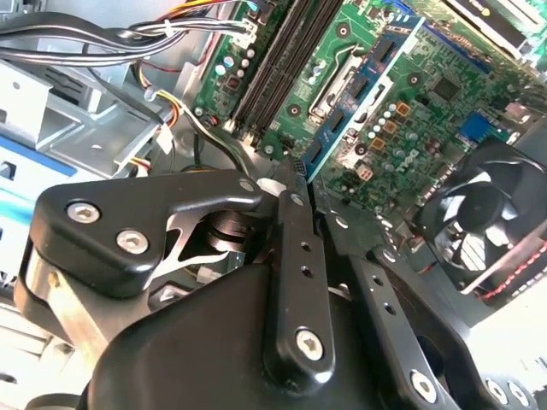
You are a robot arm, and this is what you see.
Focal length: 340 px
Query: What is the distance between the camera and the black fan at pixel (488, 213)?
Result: Approximately 9.1 in
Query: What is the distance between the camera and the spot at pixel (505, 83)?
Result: Approximately 11.4 in
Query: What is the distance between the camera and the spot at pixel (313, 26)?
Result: Approximately 10.4 in
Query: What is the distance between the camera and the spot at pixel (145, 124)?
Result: Approximately 9.3 in
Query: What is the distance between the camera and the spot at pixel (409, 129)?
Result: Approximately 12.3 in
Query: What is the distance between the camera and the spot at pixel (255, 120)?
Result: Approximately 11.9 in
